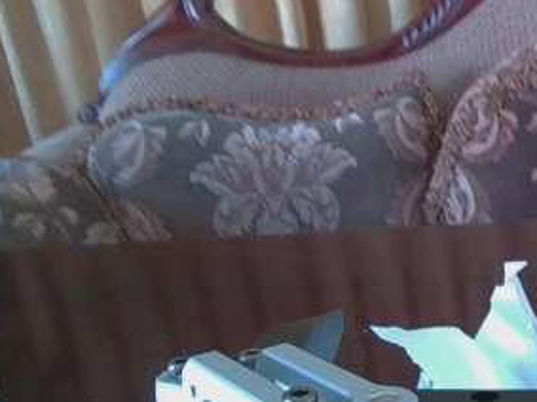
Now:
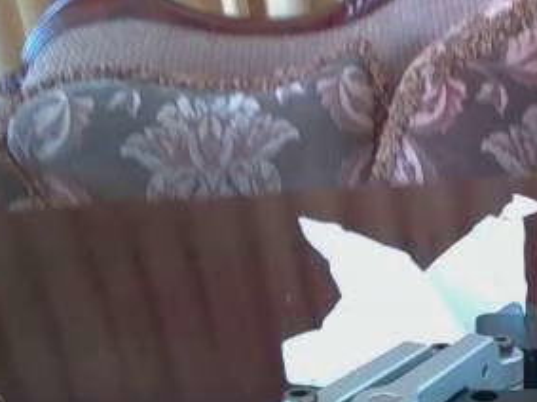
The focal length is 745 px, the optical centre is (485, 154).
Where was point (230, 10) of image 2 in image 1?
[291, 42]
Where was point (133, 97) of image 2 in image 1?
[202, 127]
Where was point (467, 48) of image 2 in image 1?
[518, 80]
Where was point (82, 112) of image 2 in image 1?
[156, 141]
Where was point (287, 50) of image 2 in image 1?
[345, 81]
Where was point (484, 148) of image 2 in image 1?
[535, 177]
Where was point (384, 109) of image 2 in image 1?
[438, 138]
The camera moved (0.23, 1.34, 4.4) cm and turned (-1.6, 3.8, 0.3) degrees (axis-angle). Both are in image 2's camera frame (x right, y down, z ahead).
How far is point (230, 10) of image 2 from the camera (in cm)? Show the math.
In image 1: (291, 42)
Lens distortion: small
Corrected for the turn = (291, 42) rotated by (1.6, -3.8, -0.3) degrees = (236, 19)
Parallax in y = 19 - 10 = 9 px, too small to triangulate
Depth by eye ~ 209.1 cm
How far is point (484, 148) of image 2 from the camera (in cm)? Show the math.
In image 1: (535, 177)
Lens distortion: small
Corrected for the turn = (535, 177) rotated by (1.6, -3.8, -0.3) degrees = (486, 156)
Parallax in y = 156 - 148 = 8 px, too small to triangulate
Depth by eye ~ 130.5 cm
